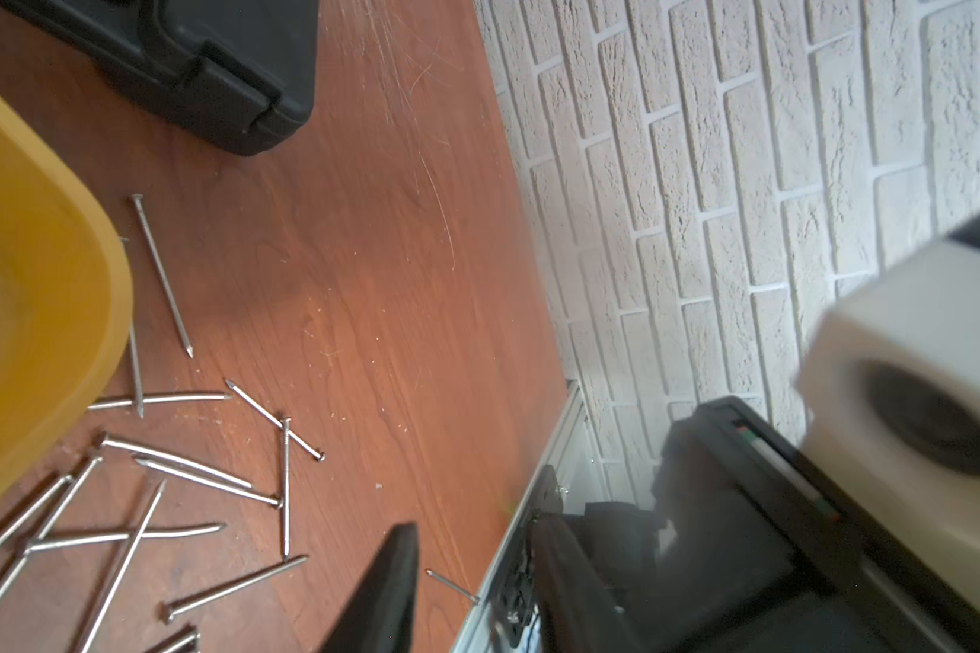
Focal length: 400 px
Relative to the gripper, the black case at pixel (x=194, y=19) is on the left.
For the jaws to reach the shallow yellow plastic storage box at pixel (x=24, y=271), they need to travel 159 millimetres left, 36 millimetres up and 68 millimetres forward.
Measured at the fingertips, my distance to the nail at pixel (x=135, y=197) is 209 millimetres.
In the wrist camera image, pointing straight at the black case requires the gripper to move up.
